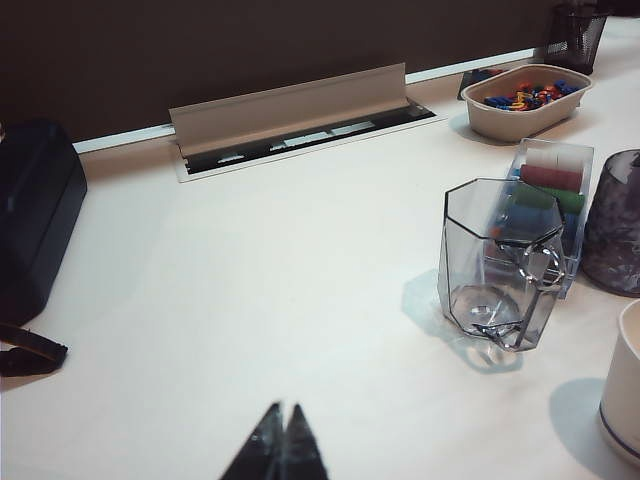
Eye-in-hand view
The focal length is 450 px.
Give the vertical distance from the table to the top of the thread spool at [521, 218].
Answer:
89 mm
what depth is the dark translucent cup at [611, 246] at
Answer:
366 mm
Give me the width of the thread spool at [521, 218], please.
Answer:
24 mm
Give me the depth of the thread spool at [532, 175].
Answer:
465 mm
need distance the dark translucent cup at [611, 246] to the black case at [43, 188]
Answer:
517 mm
